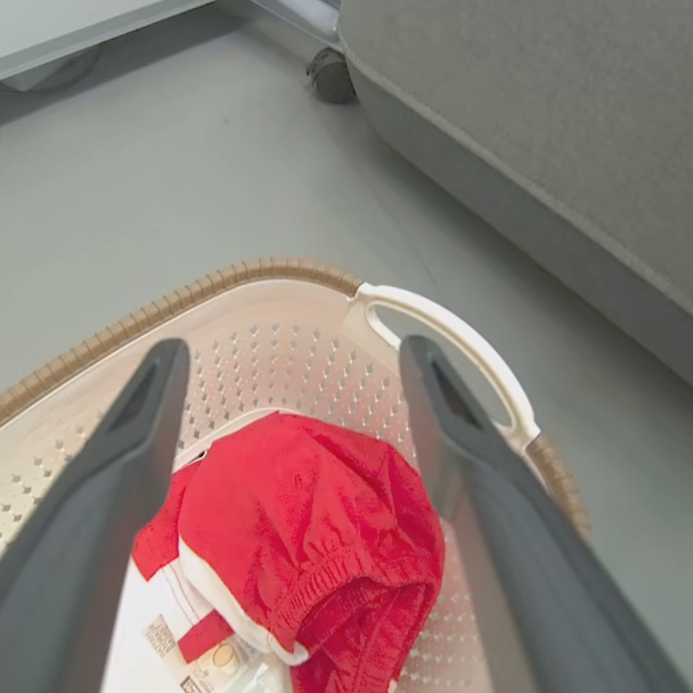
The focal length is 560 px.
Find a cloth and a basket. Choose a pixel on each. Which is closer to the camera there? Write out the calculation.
Cloth: at (296, 526), depth ~ 29.4 cm
Basket: at (282, 328), depth ~ 33.2 cm
Depths: 29.4 < 33.2
Closer to the camera: cloth
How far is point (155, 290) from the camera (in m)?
0.48
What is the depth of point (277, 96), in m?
0.65
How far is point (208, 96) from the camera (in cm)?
63.6
